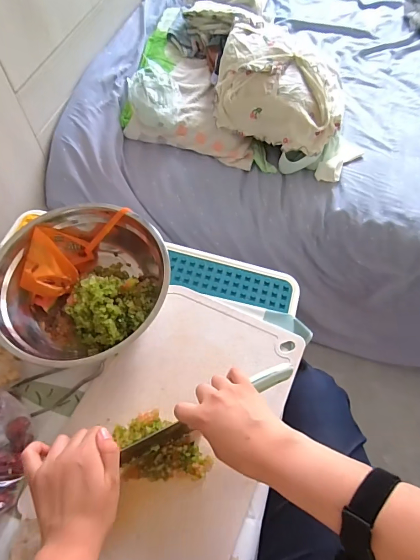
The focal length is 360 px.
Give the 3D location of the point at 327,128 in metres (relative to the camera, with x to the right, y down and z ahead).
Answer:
(0.249, -0.319, 0.753)

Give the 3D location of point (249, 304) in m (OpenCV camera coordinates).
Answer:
(0.063, 0.039, 0.563)

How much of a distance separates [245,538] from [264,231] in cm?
57.0

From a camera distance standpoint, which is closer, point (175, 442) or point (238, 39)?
point (175, 442)

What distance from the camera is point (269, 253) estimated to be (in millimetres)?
826

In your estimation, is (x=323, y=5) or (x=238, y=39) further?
(x=323, y=5)

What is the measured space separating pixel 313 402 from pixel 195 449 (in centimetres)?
17.8

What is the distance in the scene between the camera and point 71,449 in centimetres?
38.4

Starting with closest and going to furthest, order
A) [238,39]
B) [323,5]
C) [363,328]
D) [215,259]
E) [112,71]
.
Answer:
[215,259], [238,39], [112,71], [363,328], [323,5]

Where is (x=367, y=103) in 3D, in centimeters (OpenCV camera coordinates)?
(42.0, -47.1, 95.0)

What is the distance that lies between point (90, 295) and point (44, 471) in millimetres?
229

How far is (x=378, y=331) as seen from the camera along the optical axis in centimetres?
96.3

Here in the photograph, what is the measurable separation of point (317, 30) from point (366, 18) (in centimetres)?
19.8

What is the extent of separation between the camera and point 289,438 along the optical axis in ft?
1.127

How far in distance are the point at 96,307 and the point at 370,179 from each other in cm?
66.0

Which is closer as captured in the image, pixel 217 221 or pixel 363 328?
pixel 217 221

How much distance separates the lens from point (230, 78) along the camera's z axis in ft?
2.439

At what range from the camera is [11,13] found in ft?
1.969

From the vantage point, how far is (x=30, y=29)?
647mm

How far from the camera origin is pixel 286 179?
31.68 inches

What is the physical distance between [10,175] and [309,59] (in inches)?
26.21

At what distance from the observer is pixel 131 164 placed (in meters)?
0.794

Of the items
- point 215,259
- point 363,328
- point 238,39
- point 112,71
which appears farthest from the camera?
point 363,328
